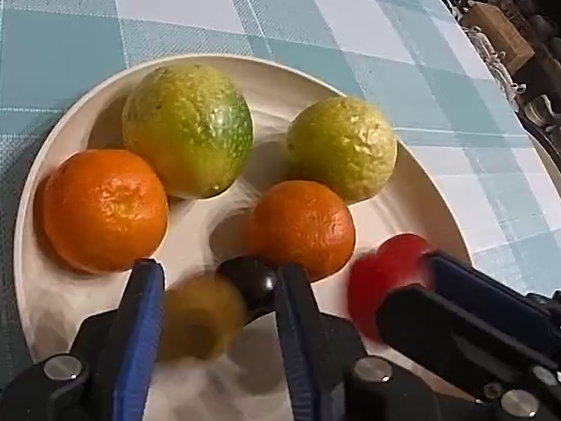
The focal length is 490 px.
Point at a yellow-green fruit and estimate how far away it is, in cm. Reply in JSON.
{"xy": [343, 146], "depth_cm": 21.7}
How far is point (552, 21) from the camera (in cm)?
161.4
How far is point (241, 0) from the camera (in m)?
0.346
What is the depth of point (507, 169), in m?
0.376
